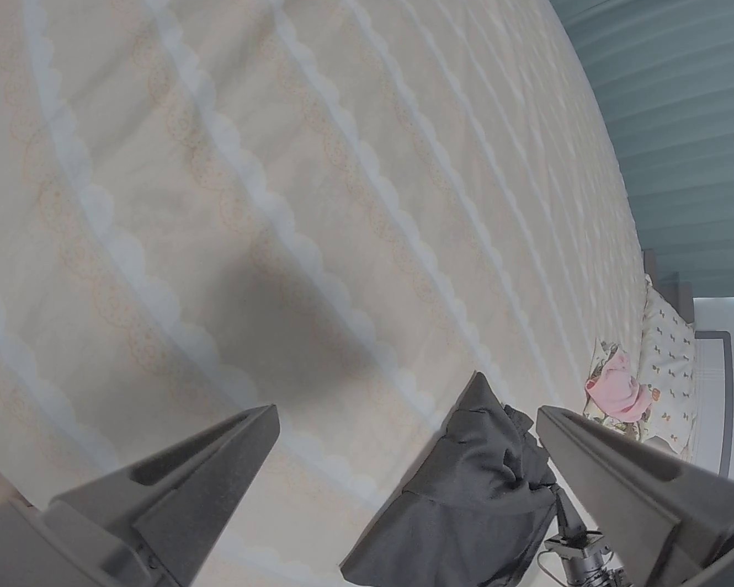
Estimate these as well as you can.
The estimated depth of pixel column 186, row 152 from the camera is 0.129 metres.
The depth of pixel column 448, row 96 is 0.235 metres.
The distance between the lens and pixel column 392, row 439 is 0.199 metres.
